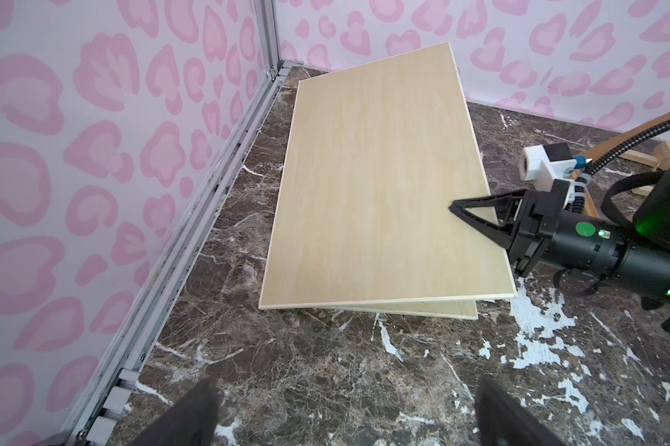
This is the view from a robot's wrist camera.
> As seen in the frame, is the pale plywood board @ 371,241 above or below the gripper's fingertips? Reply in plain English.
In the frame, the pale plywood board @ 371,241 is above the gripper's fingertips.
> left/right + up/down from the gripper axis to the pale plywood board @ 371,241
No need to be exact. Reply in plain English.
Aligning the claw with the pale plywood board @ 371,241 in the tool frame takes 3 centimetres right and 7 centimetres down.
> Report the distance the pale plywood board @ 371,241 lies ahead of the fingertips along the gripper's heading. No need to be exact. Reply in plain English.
Along the gripper's pointing direction, the pale plywood board @ 371,241 lies ahead of the fingertips by 24 centimetres.
